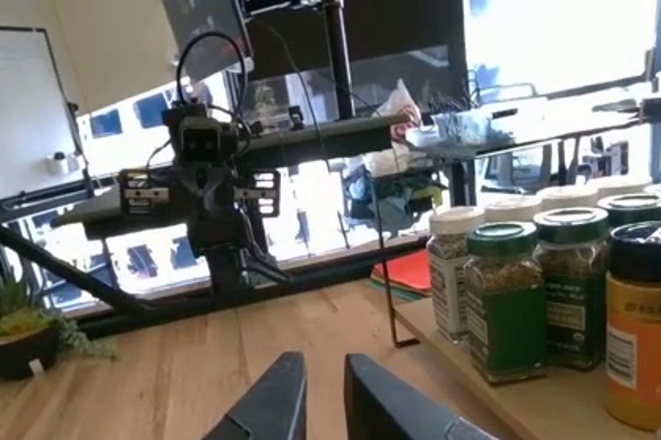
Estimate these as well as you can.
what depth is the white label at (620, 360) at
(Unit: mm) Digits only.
299
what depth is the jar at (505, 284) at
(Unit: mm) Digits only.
361
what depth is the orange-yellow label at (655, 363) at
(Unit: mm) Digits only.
285
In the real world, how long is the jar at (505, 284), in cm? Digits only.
11.5
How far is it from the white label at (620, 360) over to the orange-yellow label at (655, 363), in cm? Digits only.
1.7
